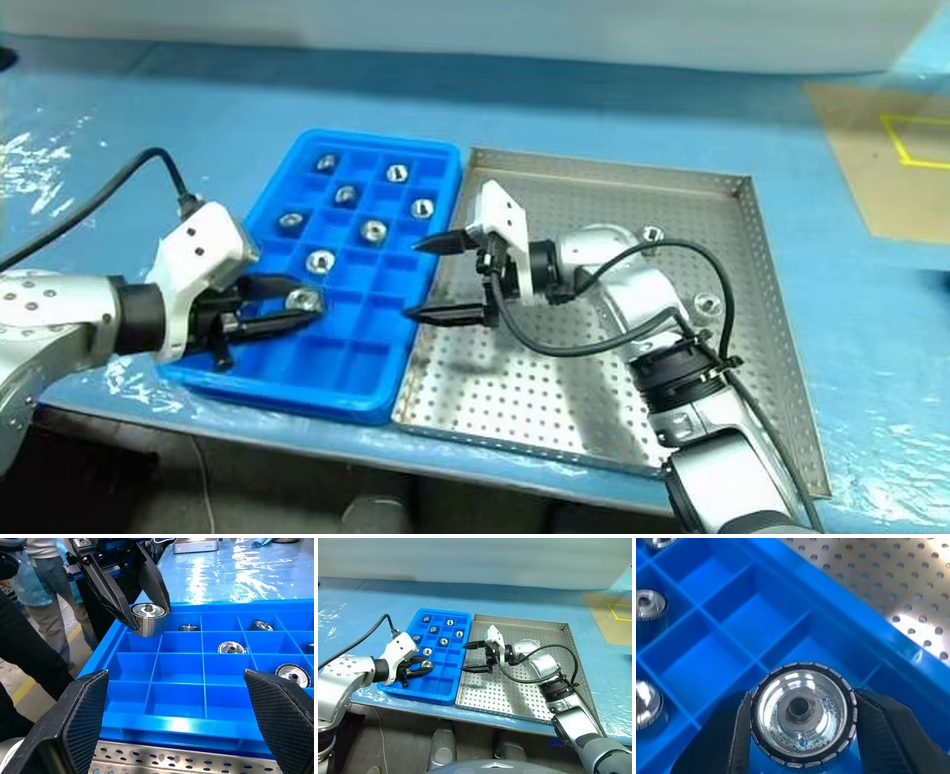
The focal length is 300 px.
Query: Estimate the distance between the camera and the roller at pixel (802,714). Use centimetres.
Result: It's roughly 10.3 centimeters from the lens.
Query: Camera distance of the spot at pixel (847,553) (centimetres)?
Result: About 26.6 centimeters from the camera.
Query: Find the depth of the spot at pixel (652,683). Use centimetres.
Result: It's roughly 18.6 centimeters from the lens.
